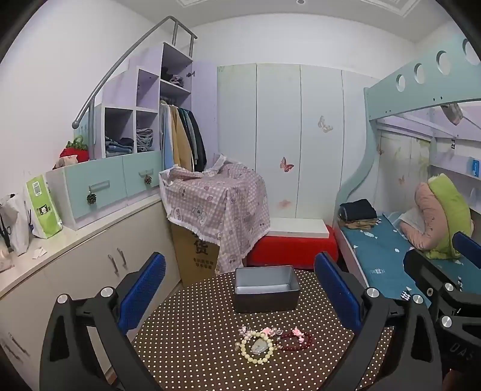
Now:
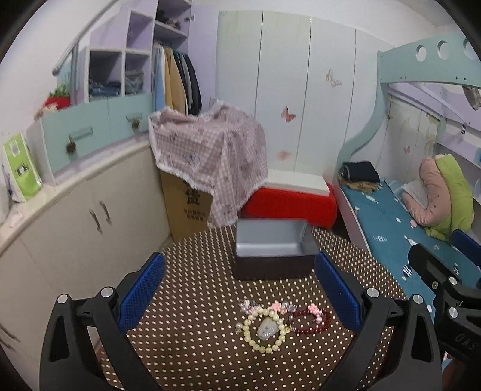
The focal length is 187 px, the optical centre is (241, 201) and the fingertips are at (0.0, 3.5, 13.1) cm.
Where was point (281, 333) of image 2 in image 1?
[270, 349]
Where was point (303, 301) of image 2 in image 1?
[289, 327]
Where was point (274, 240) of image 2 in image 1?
[267, 281]
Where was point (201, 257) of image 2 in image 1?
[208, 297]
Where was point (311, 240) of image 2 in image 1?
[296, 280]
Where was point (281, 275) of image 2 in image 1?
[272, 308]
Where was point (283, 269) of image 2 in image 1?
[274, 302]
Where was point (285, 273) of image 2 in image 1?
[276, 305]
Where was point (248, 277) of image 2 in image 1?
[246, 311]
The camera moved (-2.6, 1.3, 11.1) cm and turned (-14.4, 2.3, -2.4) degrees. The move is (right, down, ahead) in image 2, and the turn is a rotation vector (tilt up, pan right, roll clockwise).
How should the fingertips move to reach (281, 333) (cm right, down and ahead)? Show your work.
Match in image 1: (270, 349)
Lens distortion: too large to triangulate
Depth by eye: about 21.7 cm
Right of the camera: about 5.9 cm
Down from the camera: about 19.1 cm
From the fingertips = (right, down, depth) - fingertips = (5.9, 19.1, 21.7) - (0.0, 3.5, 13.1) = (5.9, 15.6, 8.6) cm
Between the fingers? no
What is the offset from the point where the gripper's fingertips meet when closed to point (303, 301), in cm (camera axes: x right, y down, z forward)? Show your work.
Match in image 1: (289, 327)
Lens distortion: too large to triangulate
Depth by eye: about 27.2 cm
Right of the camera: about 10.5 cm
Down from the camera: about 17.0 cm
From the fingertips = (right, down, depth) - fingertips = (10.5, 17.0, 27.2) - (0.0, 3.5, 13.1) = (10.5, 13.5, 14.1) cm
Between the fingers? no
